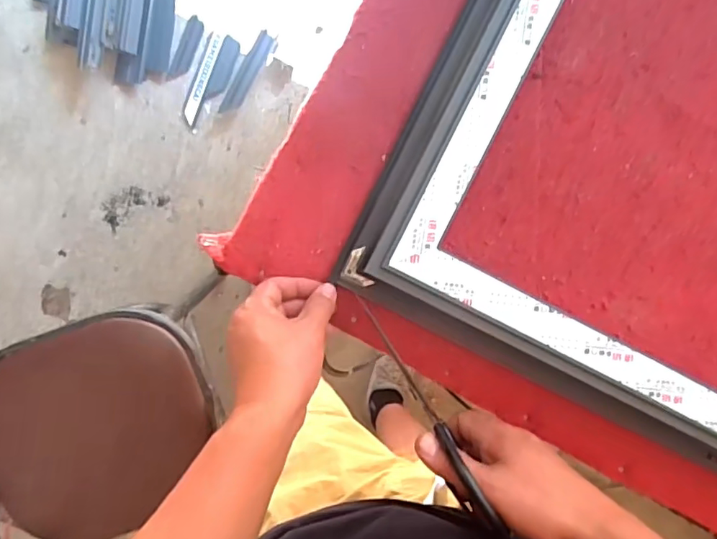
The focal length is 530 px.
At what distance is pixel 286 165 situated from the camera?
1.722ft

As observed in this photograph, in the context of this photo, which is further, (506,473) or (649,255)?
(649,255)

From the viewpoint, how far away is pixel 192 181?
4.417ft

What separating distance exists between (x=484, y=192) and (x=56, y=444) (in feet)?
2.789

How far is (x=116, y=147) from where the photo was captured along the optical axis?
133.9 cm

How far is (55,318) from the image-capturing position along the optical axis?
1350 mm

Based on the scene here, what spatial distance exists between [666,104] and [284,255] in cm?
41.2

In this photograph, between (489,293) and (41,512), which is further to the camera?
(41,512)

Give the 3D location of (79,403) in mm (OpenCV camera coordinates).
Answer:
(-483, 231, 919)

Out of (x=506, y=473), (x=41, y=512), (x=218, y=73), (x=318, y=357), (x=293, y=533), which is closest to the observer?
(x=506, y=473)

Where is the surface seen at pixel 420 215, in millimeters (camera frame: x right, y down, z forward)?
(54, -47, 462)

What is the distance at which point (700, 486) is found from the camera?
1.827ft

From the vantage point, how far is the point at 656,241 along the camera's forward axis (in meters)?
0.543

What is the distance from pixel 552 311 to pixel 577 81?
0.236m

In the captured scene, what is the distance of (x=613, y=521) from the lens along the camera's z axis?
36.9cm

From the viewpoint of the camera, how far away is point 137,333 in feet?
2.957

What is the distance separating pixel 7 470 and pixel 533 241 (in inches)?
37.71

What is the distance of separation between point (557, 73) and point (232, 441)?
455mm

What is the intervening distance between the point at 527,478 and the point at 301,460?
29.3 cm

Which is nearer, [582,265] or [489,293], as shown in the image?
[489,293]

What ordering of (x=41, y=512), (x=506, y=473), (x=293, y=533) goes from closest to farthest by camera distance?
(x=506, y=473), (x=293, y=533), (x=41, y=512)

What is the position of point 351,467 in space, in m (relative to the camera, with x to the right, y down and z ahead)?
(-0.008, 0.221, 0.595)

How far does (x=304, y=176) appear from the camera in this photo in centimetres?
52.3
